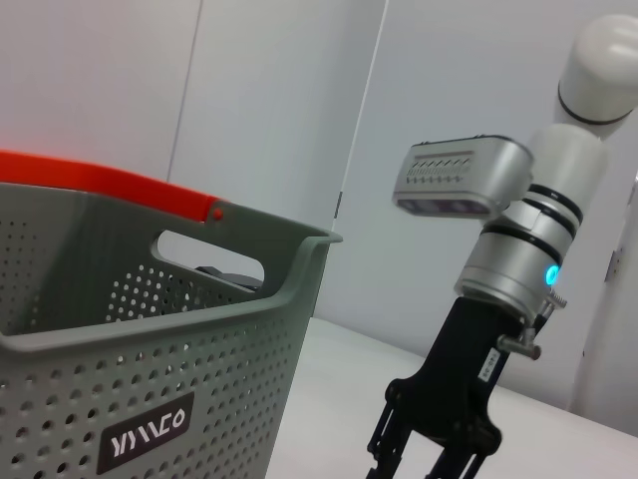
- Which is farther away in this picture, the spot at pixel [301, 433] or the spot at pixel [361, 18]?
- Checking the spot at pixel [301, 433] against the spot at pixel [361, 18], the farther from the camera turns out to be the spot at pixel [361, 18].
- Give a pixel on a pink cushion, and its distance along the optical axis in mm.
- I'd need a view that shows the pink cushion, and this one doesn't.
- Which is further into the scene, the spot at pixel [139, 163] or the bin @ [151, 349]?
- Comparing how far the spot at pixel [139, 163] and the bin @ [151, 349] are from the camera, the farther is the spot at pixel [139, 163].
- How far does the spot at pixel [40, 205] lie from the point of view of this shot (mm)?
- The distance between the lens and the spot at pixel [40, 205] is 486 millimetres.
